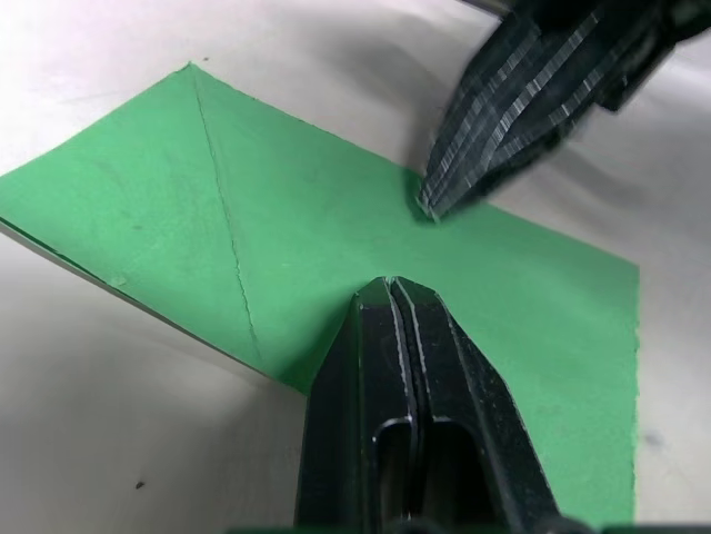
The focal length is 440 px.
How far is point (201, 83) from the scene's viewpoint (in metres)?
0.14

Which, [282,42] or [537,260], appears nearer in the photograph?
[537,260]

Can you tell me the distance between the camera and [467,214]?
0.13 m

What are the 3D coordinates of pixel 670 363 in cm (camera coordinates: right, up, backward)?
(8.0, -2.5, -10.9)

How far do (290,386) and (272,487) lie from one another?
0.064 ft

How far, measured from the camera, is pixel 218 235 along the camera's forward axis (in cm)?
10.6

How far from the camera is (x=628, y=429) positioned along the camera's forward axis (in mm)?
98

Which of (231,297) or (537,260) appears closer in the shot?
(231,297)

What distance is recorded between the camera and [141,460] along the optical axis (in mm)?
82

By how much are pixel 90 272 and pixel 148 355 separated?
2.5 centimetres

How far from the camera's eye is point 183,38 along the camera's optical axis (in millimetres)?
157

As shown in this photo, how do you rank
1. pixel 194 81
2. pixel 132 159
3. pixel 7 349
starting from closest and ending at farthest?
pixel 7 349
pixel 132 159
pixel 194 81

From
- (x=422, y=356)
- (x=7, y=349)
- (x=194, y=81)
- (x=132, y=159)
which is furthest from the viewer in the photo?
(x=194, y=81)

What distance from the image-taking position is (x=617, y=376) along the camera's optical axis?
10.5 centimetres

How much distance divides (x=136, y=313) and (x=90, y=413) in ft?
0.07

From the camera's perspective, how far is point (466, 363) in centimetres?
6.7

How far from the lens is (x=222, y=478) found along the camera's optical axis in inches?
3.23

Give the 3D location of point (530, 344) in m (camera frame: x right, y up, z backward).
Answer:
(0.043, -0.019, -0.106)

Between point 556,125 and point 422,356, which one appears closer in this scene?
point 422,356

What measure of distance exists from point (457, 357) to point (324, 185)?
0.07 meters

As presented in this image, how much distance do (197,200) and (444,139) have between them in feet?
0.22

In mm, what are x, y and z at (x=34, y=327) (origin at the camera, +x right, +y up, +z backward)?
(-69, -13, -93)

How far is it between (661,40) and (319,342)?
117mm
